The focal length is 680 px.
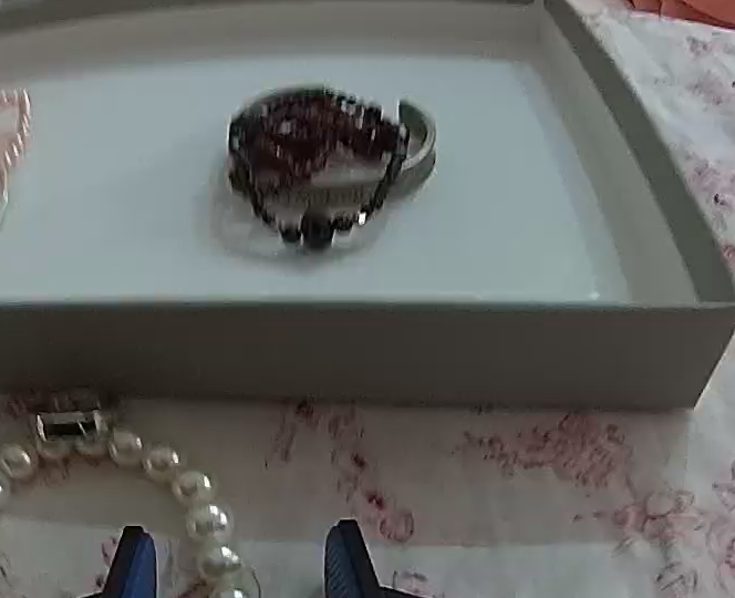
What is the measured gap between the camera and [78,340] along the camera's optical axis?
13.5cm

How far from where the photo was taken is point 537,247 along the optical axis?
0.626ft

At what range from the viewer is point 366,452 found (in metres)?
0.144

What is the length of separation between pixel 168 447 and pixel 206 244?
2.80 inches

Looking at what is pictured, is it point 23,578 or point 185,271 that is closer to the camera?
point 23,578

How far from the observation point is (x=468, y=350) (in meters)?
0.136

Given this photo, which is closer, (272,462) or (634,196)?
(272,462)

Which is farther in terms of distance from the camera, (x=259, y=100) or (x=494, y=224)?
(x=259, y=100)

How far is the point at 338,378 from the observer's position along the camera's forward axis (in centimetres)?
14.3

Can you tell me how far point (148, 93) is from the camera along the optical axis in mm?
259

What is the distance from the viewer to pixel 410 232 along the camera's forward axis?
0.638ft

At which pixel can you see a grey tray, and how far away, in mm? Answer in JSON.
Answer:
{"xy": [197, 352], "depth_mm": 138}

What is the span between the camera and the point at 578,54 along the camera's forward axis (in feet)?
0.784

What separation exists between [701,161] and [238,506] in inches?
7.99

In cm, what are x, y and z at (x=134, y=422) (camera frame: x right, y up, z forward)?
(-5.3, -2.8, 14.8)

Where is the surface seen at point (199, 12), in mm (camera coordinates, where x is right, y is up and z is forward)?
(-70, 130, 283)

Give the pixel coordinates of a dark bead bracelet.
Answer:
(313, 158)

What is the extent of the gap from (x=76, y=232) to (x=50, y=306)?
0.256 feet

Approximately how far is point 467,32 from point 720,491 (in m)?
0.217

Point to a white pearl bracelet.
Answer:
[110,549]
